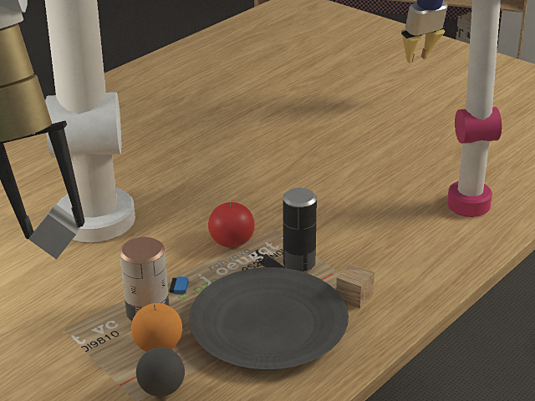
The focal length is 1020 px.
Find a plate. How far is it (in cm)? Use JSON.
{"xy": [268, 318], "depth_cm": 153.4}
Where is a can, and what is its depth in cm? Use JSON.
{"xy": [143, 274], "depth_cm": 147.4}
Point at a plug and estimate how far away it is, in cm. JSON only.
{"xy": [179, 285], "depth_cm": 159.7}
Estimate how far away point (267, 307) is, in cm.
155.6
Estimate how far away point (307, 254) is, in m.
1.615
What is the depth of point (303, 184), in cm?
186.3
